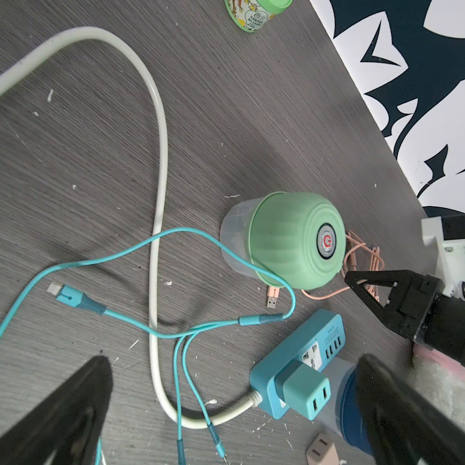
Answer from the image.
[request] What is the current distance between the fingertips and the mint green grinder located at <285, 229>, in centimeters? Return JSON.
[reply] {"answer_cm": 13.2}
